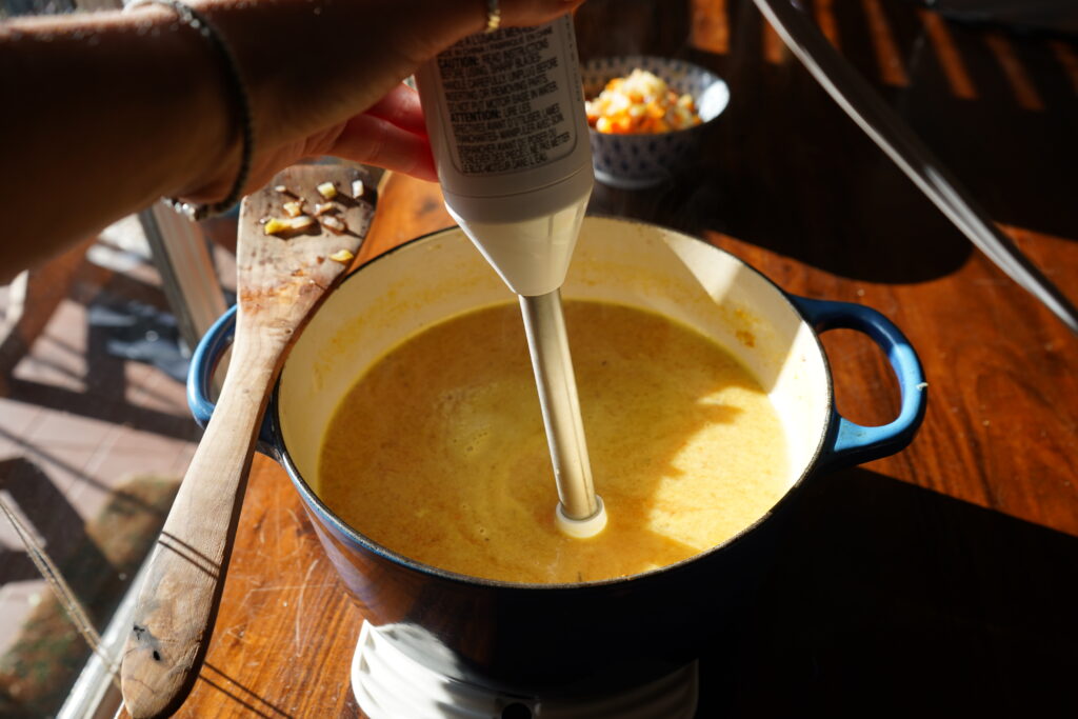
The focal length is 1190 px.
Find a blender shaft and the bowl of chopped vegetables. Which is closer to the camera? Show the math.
Blender shaft: at (558, 402), depth ≈ 56.7 cm
Bowl of chopped vegetables: at (646, 116), depth ≈ 98.4 cm
Compare the depths: 56.7 < 98.4
Closer: blender shaft
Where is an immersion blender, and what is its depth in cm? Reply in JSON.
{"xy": [524, 206], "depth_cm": 48.3}
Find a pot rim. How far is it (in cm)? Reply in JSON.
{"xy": [506, 584], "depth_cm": 49.2}
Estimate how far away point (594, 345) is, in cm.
79.7
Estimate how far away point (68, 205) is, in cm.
42.1
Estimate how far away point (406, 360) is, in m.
0.792
